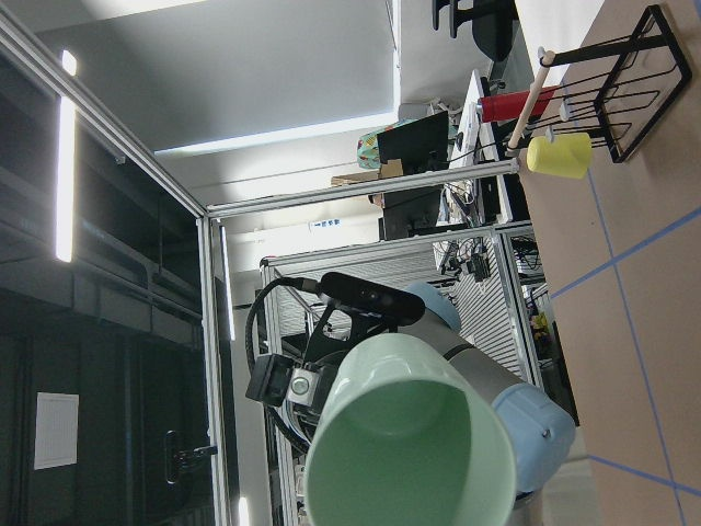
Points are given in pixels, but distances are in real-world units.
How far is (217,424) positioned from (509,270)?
121.8 centimetres

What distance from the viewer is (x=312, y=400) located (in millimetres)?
251

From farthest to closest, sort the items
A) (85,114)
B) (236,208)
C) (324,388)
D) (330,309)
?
(236,208) → (85,114) → (330,309) → (324,388)

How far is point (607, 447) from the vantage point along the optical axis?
3.723ft

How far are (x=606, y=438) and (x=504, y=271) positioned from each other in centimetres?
91.4

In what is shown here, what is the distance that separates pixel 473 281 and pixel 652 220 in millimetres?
1716

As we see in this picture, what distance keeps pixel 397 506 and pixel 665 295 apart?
76.9cm

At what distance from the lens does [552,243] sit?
127.2cm

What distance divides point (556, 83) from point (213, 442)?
1281 millimetres

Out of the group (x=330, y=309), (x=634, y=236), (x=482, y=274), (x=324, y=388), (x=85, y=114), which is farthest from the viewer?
(x=482, y=274)

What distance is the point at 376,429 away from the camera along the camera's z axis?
0.807 ft

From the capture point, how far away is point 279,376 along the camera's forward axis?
27.8 centimetres

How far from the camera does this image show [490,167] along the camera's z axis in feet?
4.674

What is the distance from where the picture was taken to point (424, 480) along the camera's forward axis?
0.220 m

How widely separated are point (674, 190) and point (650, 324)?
0.254m

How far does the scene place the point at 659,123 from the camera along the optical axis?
74.5 cm

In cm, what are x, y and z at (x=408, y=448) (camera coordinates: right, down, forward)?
(2.7, 8.9, 23.9)

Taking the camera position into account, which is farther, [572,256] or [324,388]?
[572,256]

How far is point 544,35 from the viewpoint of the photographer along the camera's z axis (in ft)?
4.468

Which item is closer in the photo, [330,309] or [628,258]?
[330,309]

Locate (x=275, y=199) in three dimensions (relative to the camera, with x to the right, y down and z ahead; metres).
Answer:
(-0.219, -0.178, 1.473)

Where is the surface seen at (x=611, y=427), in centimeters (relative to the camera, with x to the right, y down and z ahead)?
(56.4, 36.1, 109.0)

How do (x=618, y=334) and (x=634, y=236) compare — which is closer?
(x=634, y=236)
